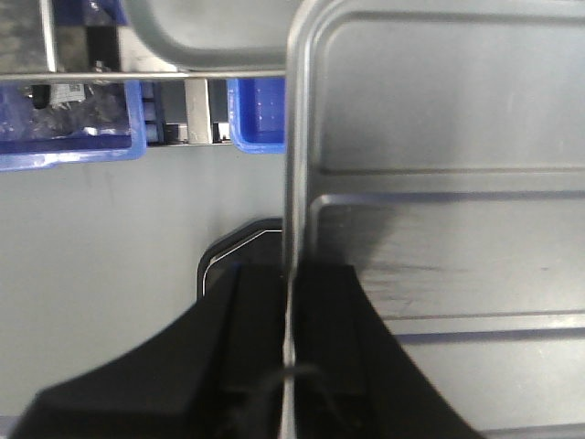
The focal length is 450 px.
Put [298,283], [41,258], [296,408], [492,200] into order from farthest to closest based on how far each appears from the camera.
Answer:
[41,258], [492,200], [298,283], [296,408]

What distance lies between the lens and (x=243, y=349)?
80 millimetres

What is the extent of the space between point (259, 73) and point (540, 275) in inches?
4.69

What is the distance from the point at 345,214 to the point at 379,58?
0.041 m

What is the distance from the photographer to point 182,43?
158 millimetres

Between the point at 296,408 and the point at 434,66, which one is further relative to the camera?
the point at 434,66

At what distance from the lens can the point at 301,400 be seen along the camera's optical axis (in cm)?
7.7

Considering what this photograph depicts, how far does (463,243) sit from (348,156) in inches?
1.77

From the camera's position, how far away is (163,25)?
15.2 cm

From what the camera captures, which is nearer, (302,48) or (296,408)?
(296,408)

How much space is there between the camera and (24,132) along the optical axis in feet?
2.552

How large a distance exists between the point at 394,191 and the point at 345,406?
0.069 meters

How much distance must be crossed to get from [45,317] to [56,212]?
0.222 m

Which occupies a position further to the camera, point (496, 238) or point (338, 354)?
point (496, 238)

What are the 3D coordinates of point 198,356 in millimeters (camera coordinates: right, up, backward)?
(-13, -24, -70)

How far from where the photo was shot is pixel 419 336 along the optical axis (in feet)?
0.461

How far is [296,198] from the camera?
11.6 centimetres

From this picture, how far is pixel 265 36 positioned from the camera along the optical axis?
0.548ft

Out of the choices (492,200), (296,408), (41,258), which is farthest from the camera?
(41,258)

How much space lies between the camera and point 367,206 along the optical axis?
0.407ft

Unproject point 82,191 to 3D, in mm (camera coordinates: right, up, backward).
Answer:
(-404, 15, -926)

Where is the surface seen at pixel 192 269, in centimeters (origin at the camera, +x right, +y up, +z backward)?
(-20.1, -15.8, -101.9)

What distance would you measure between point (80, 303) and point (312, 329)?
0.978 meters
